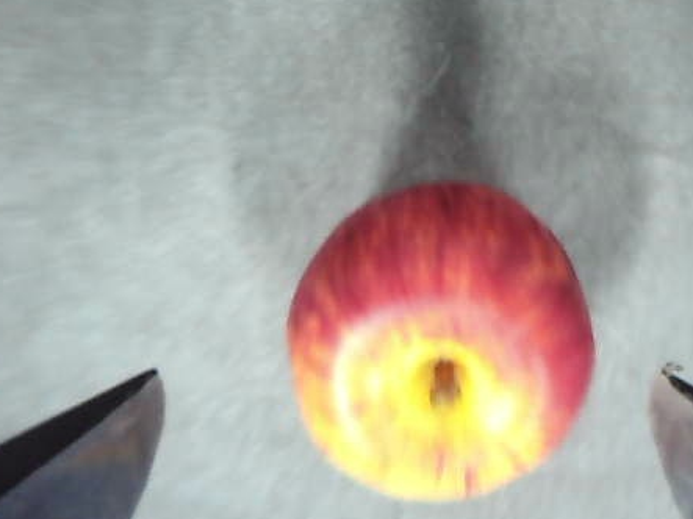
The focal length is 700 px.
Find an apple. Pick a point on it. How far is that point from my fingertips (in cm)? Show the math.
Where the fingertips would meet: pixel (415, 388), depth ≈ 13.4 cm
Apple: pixel (443, 344), depth ≈ 15.1 cm
Forward = object depth - fingertip depth = 15.1 - 13.4 = 1.7 cm
Right of the fingertips ≈ 0.6 cm
Down from the fingertips ≈ -0.6 cm
Distance = sqrt(forward^2 + right^2 + down^2) = sqrt(1.7^2 + 0.6^2 + (-0.6)^2) = 1.9 cm
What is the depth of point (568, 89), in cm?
19.9
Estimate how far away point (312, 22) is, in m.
0.207
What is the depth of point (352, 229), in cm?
16.6
